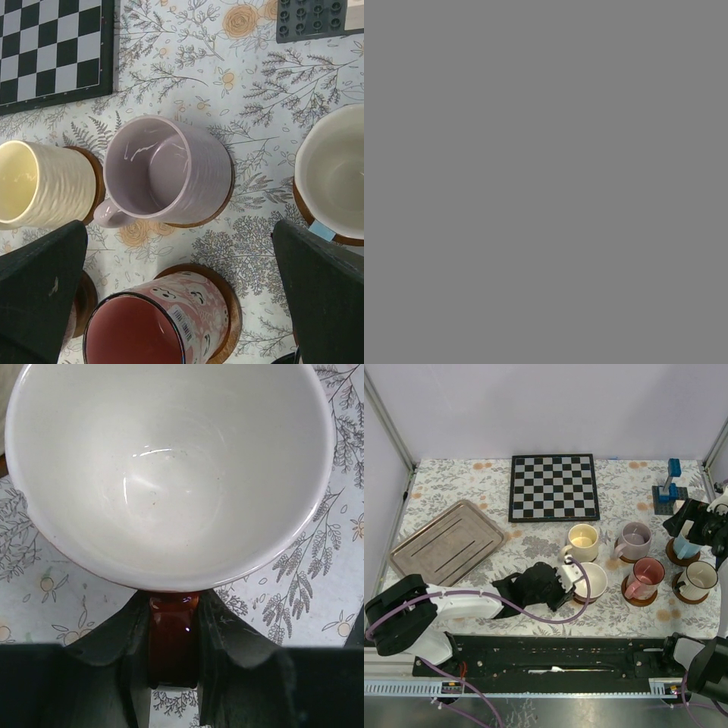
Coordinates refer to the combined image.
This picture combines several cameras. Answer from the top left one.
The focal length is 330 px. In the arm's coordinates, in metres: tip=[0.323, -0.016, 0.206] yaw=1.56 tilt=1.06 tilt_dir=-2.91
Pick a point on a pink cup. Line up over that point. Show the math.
Pink cup: at (152, 322)
Where the gripper would land: (261, 227)
Gap right in the picture: about -0.063 m
Gap up in the picture: about -0.072 m
Picture right, in the arm's axes = (cos(yaw), sin(yaw)) = (cos(1.56), sin(1.56)) = (0.011, 1.000)
Picture up, in the arm's axes = (-sin(yaw), cos(yaw)) = (-1.000, 0.011)
Move = gap right * picture right + gap up * picture up = -0.063 * (0.011, 1.000) + (-0.072) * (-1.000, 0.011) = (0.071, -0.064) m
Target = tip + move = (0.323, -0.016) + (0.071, -0.064) = (0.394, -0.080) m
Distance to move = sqrt(0.071^2 + (-0.064)^2) = 0.096 m
Lined up to begin with (within 0.02 m)? 0.096 >= 0.02, so no
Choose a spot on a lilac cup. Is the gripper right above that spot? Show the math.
Lilac cup: at (164, 170)
Where the gripper would land: (261, 227)
Gap right in the picture: about -0.105 m
Gap up in the picture: about 0.065 m
Picture right, in the arm's axes = (cos(yaw), sin(yaw)) = (cos(1.56), sin(1.56)) = (0.011, 1.000)
Picture up, in the arm's axes = (-sin(yaw), cos(yaw)) = (-1.000, 0.011)
Move = gap right * picture right + gap up * picture up = -0.105 * (0.011, 1.000) + 0.065 * (-1.000, 0.011) = (-0.066, -0.104) m
Target = tip + move = (0.323, -0.016) + (-0.066, -0.104) = (0.257, -0.120) m
Distance to move = sqrt((-0.066)^2 + (-0.104)^2) = 0.123 m
Lined up (within 0.02 m)? 0.123 >= 0.02, so no
